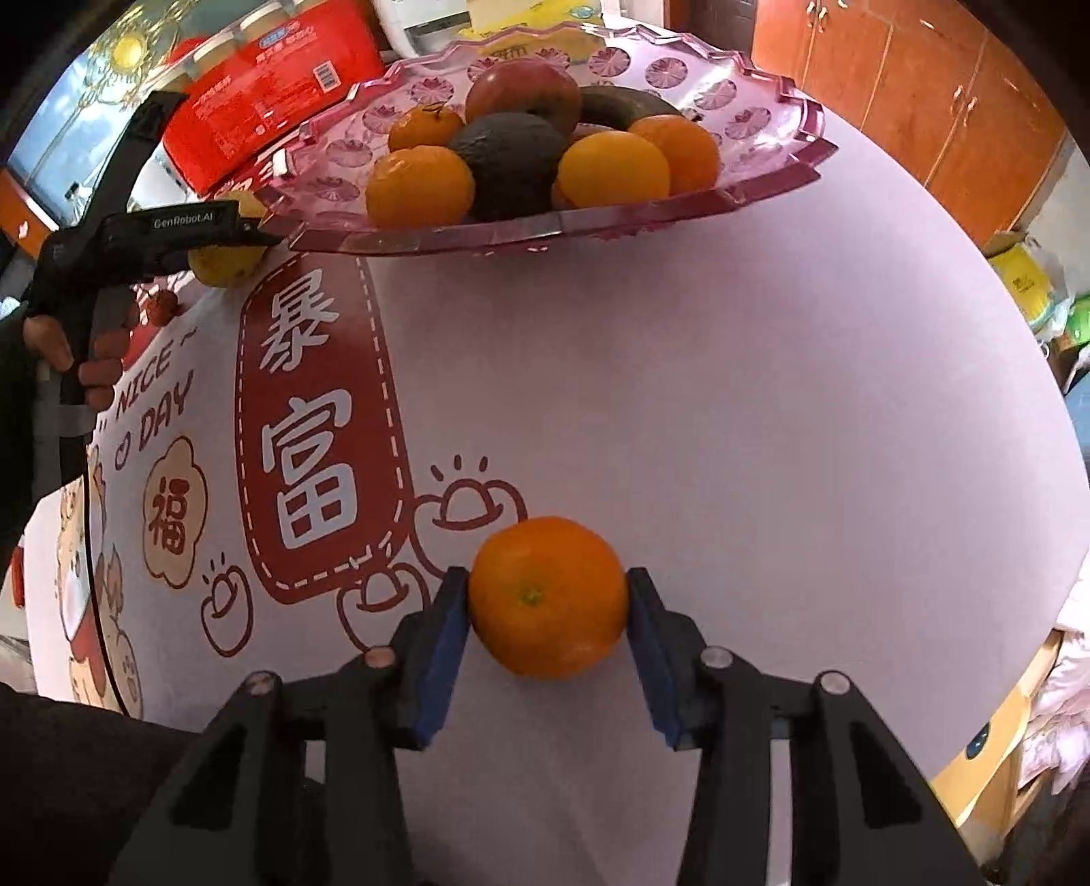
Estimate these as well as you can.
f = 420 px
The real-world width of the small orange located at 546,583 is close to 0.042 m.
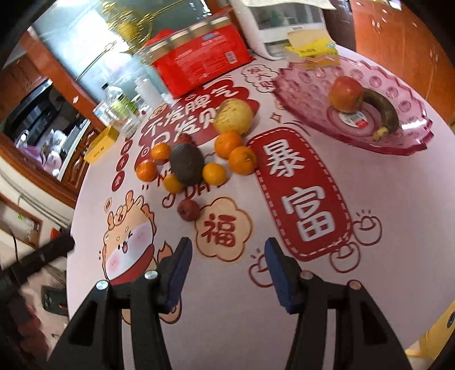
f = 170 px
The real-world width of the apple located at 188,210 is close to 0.033 m.
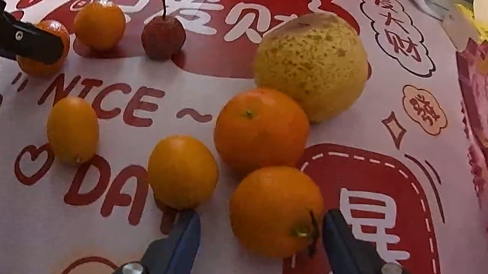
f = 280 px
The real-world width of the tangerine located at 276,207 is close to 0.037 m.
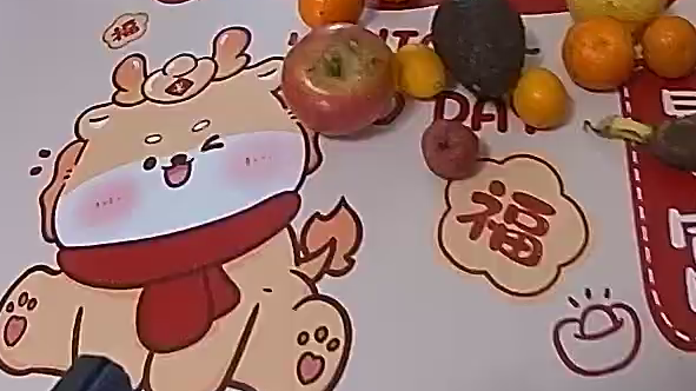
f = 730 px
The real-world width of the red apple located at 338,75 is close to 0.065 m.
